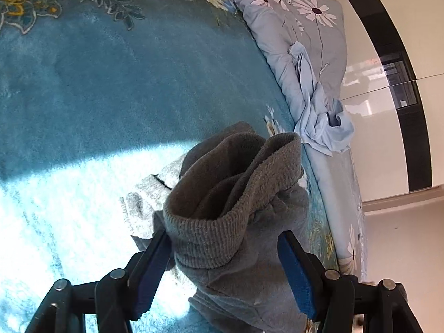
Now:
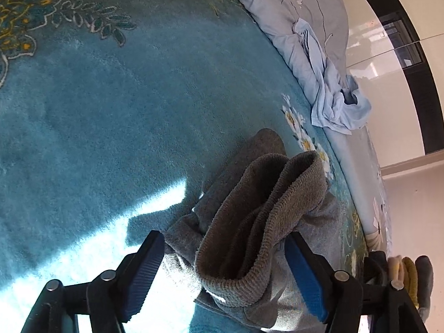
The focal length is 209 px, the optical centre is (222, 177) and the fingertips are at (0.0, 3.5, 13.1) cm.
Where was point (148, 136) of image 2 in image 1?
[133, 102]
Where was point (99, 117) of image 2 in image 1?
[97, 78]
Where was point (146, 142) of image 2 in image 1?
[130, 107]
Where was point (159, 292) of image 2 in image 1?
[111, 231]
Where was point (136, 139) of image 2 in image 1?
[123, 102]
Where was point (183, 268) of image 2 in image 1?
[144, 215]
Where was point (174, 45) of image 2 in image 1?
[174, 40]
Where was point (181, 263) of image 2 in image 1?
[143, 210]
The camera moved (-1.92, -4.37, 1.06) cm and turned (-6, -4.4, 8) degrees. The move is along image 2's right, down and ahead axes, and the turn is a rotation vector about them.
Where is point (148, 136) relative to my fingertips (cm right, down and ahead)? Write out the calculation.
Match in image 1: (133, 102)
Lens distortion: too large to triangulate
Depth by eye ≈ 16.6 cm
Right of the camera ≈ -6.3 cm
Down from the camera ≈ -3.5 cm
Offset = (right, down, depth) − fingertips = (-6.3, -3.5, 16.6) − (0.0, 3.5, 13.1) = (-6.3, -7.0, 3.5) cm
Would closing now pinch that exact spot? no
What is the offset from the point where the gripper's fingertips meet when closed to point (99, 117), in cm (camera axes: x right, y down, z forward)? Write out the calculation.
Match in image 1: (97, 78)
Lens distortion: too large to triangulate
Depth by eye ≈ 13.8 cm
Right of the camera ≈ -9.5 cm
Down from the camera ≈ -4.7 cm
Offset = (right, down, depth) − fingertips = (-9.5, -4.7, 13.8) − (0.0, 3.5, 13.1) = (-9.5, -8.2, 0.7) cm
Would closing now pinch that exact spot? no
